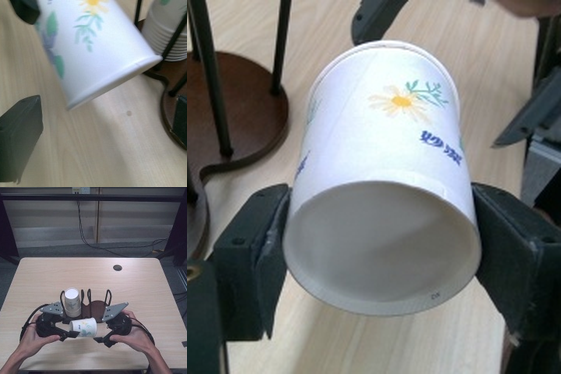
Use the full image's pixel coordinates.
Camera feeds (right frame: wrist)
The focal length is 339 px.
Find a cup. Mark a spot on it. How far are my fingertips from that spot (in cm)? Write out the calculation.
Where the fingertips would meet: pixel (375, 209), depth ≈ 11.4 cm
Cup: pixel (380, 156), depth ≈ 7.5 cm
Forward = object depth - fingertip depth = 7.5 - 11.4 = -3.9 cm
Right of the fingertips ≈ -0.2 cm
Down from the fingertips ≈ -1.4 cm
Distance = sqrt(forward^2 + right^2 + down^2) = sqrt((-3.9)^2 + (-0.2)^2 + (-1.4)^2) = 4.1 cm
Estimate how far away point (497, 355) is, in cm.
19.3
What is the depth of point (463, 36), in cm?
37.0
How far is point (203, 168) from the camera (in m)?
0.207
